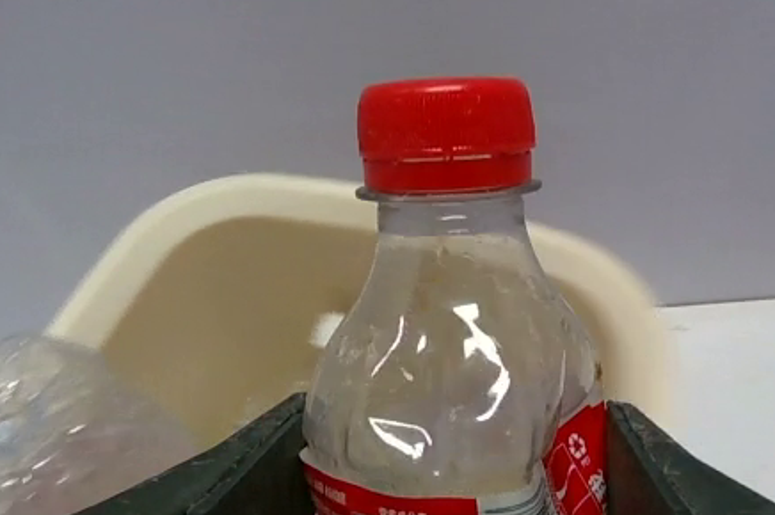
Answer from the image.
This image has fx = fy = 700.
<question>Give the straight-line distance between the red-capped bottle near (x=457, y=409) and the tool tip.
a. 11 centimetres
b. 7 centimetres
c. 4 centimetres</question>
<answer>c. 4 centimetres</answer>
